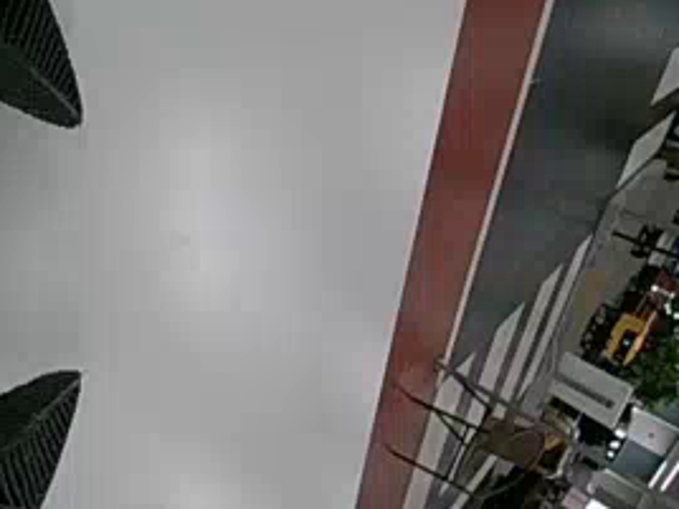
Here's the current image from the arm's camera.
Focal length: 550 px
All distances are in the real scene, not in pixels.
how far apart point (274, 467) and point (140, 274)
Approximately 28.0 cm.
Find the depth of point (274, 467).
Looks like 48.0 cm.
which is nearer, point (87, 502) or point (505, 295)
Point (87, 502).
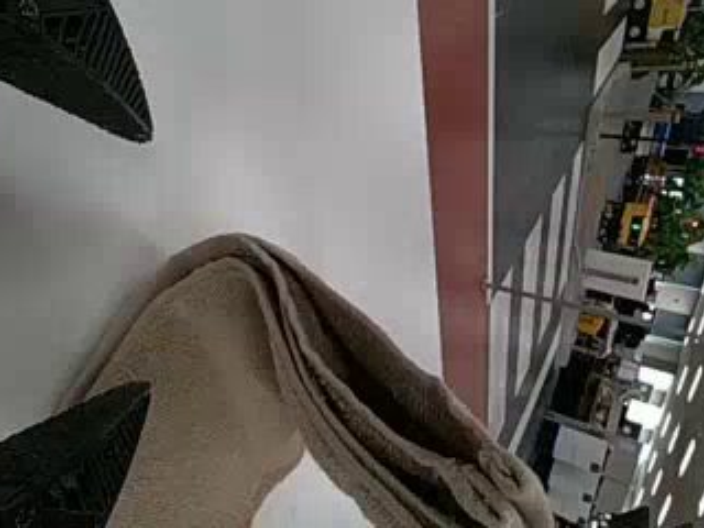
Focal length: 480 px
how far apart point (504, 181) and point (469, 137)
Approximately 90.2 cm.
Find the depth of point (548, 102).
Looks like 419.7 cm.
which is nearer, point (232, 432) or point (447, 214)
Point (232, 432).
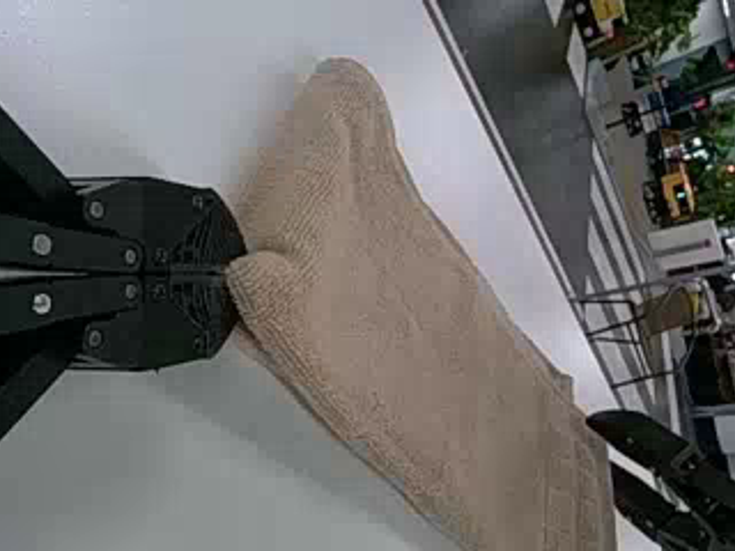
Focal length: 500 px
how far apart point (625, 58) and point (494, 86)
Approximately 604.6 cm.
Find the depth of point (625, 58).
Looks like 782.2 cm.
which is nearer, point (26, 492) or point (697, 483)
Point (26, 492).
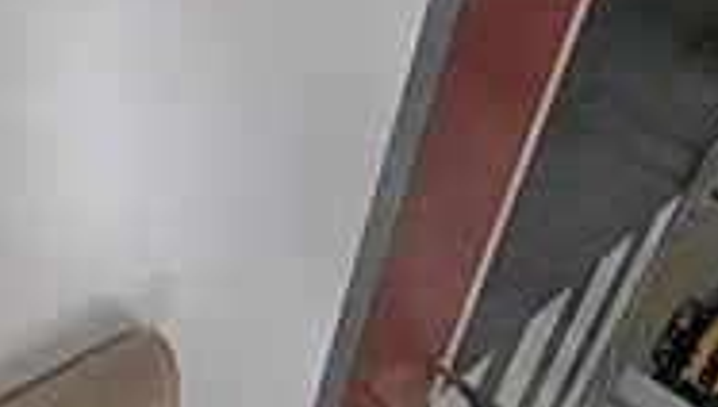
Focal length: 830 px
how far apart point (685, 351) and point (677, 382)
Approximately 33.6 cm.
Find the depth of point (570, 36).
Looks like 309.0 cm.
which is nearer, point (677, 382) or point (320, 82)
Point (320, 82).
